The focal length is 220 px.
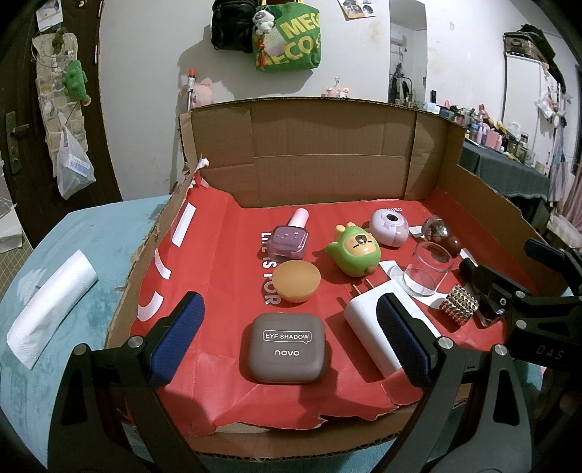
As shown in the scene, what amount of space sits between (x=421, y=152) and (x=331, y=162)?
13.4cm

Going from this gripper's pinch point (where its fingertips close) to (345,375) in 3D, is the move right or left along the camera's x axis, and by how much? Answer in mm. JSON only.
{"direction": "right", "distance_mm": 36}

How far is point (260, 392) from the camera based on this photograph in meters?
0.11

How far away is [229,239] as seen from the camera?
0.722 feet

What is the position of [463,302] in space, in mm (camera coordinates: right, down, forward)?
(139, 56, 132)

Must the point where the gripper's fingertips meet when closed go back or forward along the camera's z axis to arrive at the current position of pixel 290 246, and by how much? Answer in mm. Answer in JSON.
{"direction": "forward", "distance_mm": 69}

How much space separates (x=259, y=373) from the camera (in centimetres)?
11.0

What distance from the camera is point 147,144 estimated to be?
1059mm

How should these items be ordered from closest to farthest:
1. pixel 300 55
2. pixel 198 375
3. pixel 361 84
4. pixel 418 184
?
pixel 198 375
pixel 418 184
pixel 300 55
pixel 361 84

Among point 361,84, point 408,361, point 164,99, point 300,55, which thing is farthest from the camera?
point 361,84

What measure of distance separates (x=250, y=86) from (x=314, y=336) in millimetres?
1197

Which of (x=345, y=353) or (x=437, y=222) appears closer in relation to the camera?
(x=345, y=353)

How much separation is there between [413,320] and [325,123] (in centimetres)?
22.5

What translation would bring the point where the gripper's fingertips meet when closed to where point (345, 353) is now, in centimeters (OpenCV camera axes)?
(3.8, 4.7, 0.2)

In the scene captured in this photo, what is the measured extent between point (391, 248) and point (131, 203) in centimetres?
39.8

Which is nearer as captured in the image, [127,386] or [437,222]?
[127,386]

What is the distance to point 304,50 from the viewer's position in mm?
778

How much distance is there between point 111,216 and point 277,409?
0.36 metres

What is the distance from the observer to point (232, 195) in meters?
0.27

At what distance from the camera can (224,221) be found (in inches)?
9.03

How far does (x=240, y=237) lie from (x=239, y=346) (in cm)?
12.3

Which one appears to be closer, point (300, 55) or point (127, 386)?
point (127, 386)

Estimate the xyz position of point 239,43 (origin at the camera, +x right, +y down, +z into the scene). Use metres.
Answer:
(-0.229, -0.865, 0.743)

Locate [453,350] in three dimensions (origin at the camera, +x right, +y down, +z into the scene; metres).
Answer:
(0.059, 0.043, 0.056)

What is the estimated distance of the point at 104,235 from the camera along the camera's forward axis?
0.24 m

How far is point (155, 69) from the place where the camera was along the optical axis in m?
0.81

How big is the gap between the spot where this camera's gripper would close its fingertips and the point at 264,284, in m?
0.06
